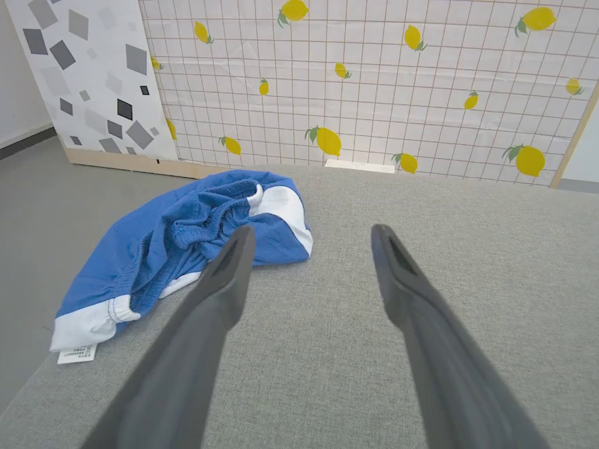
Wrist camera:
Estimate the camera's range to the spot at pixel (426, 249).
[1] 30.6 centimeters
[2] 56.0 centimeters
1
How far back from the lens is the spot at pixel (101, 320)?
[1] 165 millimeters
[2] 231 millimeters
2
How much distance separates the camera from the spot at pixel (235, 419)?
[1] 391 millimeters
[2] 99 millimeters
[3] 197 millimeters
3
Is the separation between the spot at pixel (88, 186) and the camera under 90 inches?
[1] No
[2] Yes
2
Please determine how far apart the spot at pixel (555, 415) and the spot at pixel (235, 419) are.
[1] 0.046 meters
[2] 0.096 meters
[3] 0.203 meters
3
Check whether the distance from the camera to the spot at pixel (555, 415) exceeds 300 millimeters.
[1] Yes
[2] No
2
